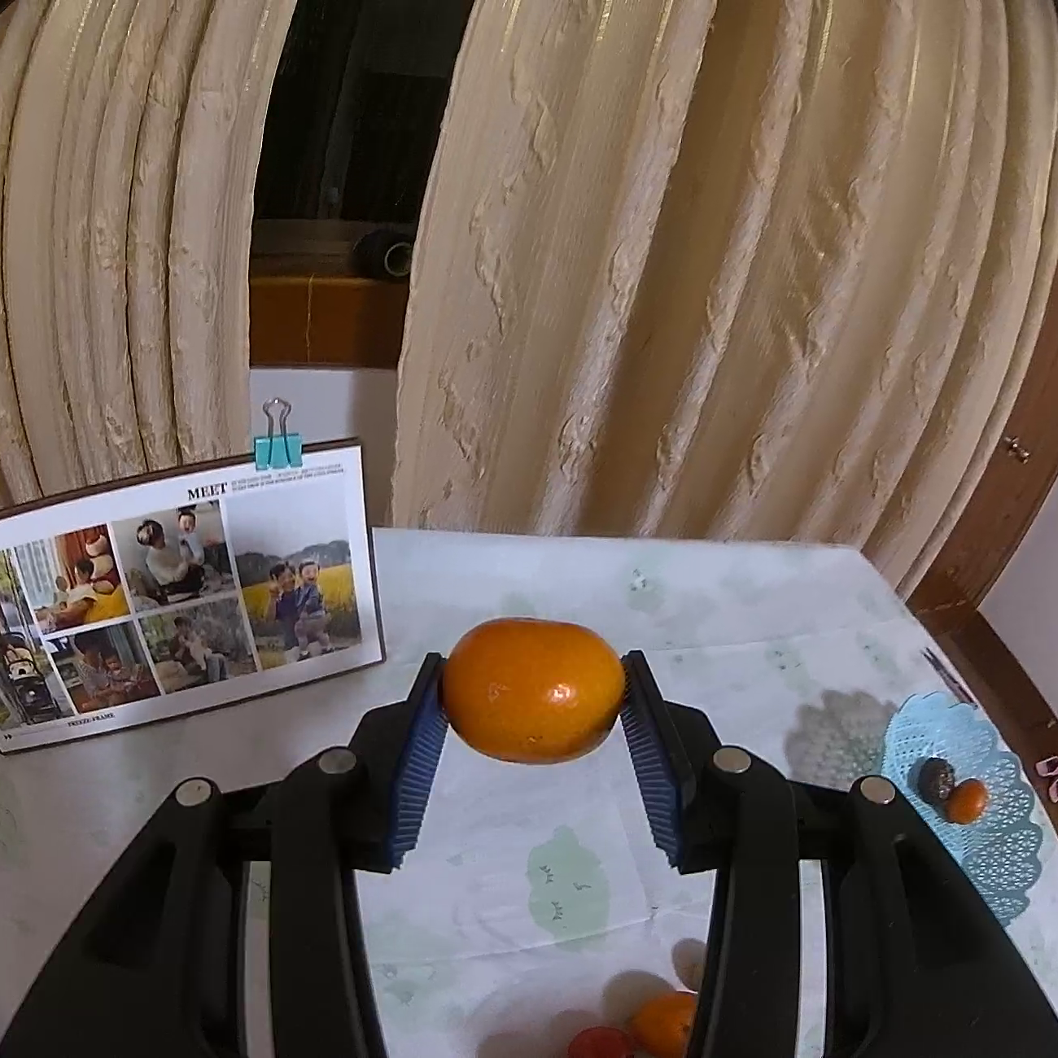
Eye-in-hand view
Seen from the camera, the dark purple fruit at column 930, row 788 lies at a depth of 10.4 inches.
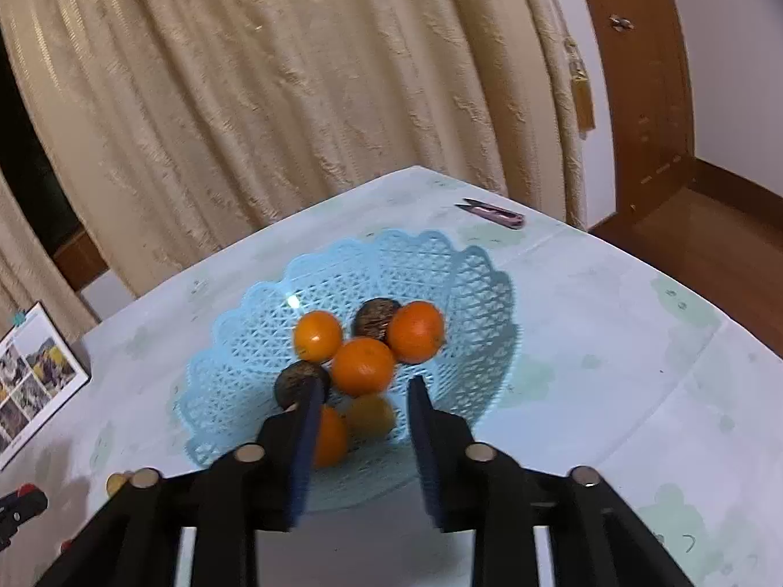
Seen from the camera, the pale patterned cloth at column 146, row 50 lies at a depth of 19.1 inches.
